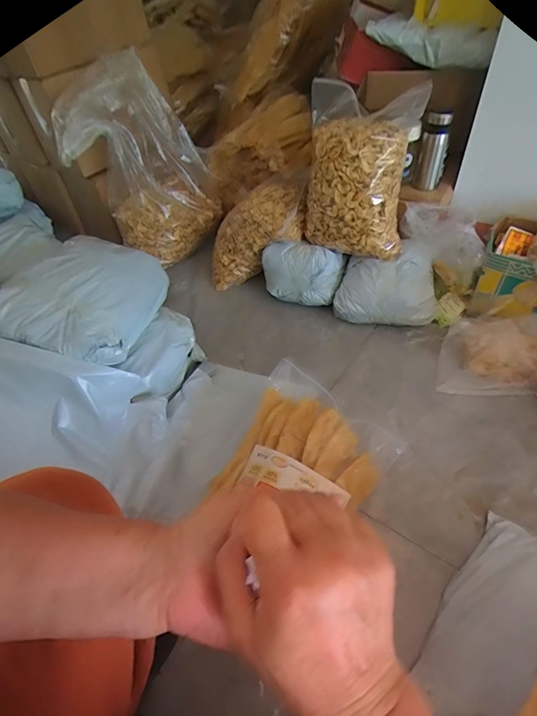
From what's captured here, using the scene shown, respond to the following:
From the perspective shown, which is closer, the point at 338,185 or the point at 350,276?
the point at 338,185

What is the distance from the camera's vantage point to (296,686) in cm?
18.4

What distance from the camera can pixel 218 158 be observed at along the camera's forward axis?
1.259 meters

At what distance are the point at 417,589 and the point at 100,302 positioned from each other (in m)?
0.794

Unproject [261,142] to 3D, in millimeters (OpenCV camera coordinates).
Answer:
(-22, -676, 1218)

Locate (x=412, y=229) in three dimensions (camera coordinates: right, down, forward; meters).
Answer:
(0.383, -0.341, 1.031)

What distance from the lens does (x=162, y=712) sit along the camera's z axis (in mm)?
606

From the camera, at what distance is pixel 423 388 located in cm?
94.5

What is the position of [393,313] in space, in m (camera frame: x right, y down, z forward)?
(0.331, -0.119, 1.028)

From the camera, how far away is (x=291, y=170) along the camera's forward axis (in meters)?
1.221

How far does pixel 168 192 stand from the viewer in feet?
4.089

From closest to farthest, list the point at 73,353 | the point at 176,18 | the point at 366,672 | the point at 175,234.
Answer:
the point at 366,672 → the point at 73,353 → the point at 175,234 → the point at 176,18

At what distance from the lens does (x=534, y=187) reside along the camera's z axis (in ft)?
3.361

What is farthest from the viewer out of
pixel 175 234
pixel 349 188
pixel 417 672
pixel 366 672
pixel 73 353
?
pixel 175 234

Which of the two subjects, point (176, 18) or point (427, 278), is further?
point (176, 18)

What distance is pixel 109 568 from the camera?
0.232m

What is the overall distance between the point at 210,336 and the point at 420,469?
746 millimetres

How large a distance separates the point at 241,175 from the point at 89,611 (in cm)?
134.1

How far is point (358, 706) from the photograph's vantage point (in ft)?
0.606

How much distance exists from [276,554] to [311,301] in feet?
3.155

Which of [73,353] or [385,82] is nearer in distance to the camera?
[73,353]

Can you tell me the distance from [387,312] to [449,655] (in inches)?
28.63

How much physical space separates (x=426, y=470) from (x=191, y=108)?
1677 mm
